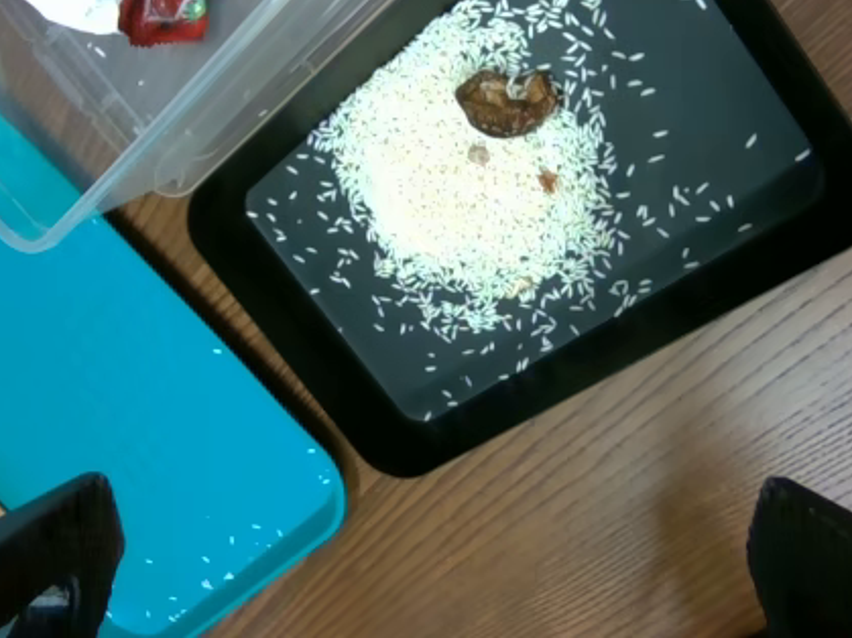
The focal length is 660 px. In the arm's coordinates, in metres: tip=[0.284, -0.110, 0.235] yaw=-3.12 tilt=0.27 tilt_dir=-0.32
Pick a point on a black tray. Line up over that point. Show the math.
Black tray: at (389, 380)
Going straight down, the gripper lands at: (562, 181)
Gap right in the picture ~ -0.090 m
Gap up in the picture ~ -0.121 m
Picture right, in the arm's axes = (cos(yaw), sin(yaw)) = (cos(-3.12), sin(-3.12)) = (-1.000, -0.022)
Picture up, in the arm's axes = (-sin(yaw), cos(yaw)) = (0.022, -1.000)
Move = gap right * picture right + gap up * picture up = -0.090 * (-1.000, -0.022) + (-0.121) * (0.022, -1.000) = (0.087, 0.123) m
Target = tip + move = (0.284, -0.110) + (0.087, 0.123) = (0.371, 0.013) m
Distance to move = sqrt(0.087**2 + 0.123**2) = 0.151 m
Lined up to begin with (within 0.02 m)? 0.151 >= 0.02, so no
